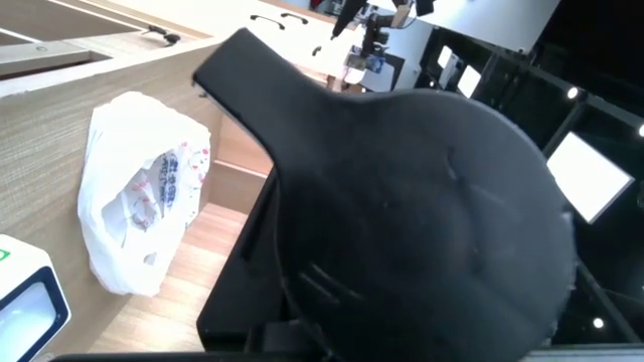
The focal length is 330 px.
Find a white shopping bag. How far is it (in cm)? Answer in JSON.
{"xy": [148, 144], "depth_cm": 42.5}
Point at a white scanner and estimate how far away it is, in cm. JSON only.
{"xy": [34, 307], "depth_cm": 32.9}
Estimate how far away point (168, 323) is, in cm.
65.5
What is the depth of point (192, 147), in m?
0.581
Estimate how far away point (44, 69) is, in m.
0.435
